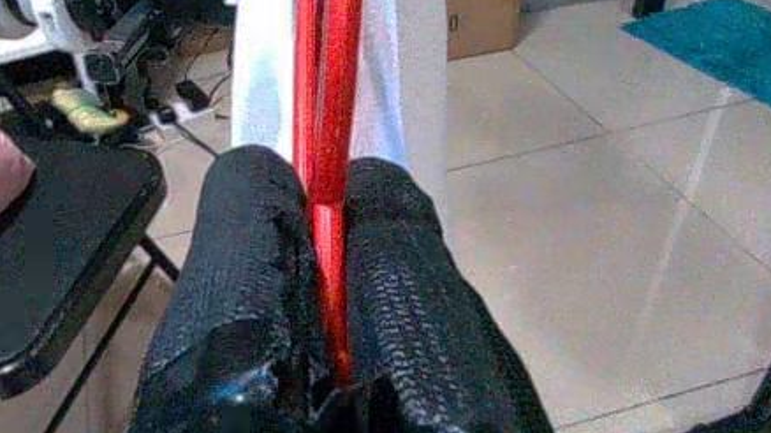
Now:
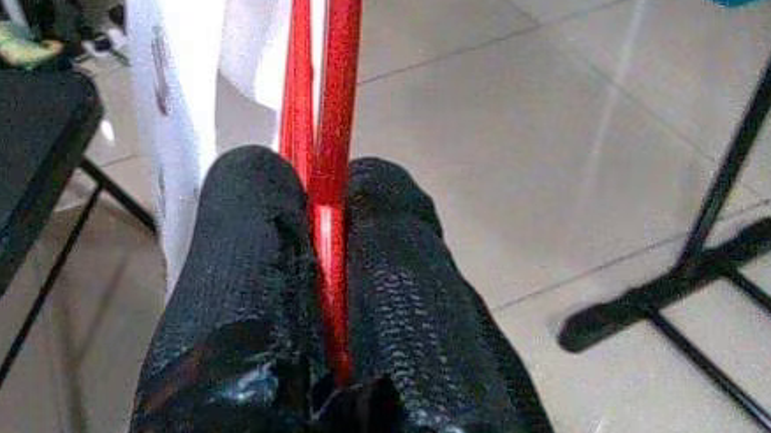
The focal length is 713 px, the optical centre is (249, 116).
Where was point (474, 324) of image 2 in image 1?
on the gripper
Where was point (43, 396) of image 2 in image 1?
out of view
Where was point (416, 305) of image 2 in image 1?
on the gripper
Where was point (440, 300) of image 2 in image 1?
on the gripper
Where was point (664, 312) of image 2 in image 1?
out of view
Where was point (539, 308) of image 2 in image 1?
out of view
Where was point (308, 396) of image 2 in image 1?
on the gripper
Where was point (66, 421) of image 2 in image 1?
out of view
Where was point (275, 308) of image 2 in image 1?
on the gripper
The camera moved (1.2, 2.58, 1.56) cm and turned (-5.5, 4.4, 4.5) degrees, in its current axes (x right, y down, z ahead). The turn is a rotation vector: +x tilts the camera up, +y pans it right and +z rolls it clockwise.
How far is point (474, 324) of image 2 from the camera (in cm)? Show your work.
Same point in image 1: it moves with the camera, so can't triangulate
Depth ≈ 6.6 cm
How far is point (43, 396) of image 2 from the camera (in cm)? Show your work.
Same point in image 1: out of view, so can't triangulate
Depth ≈ 101.0 cm
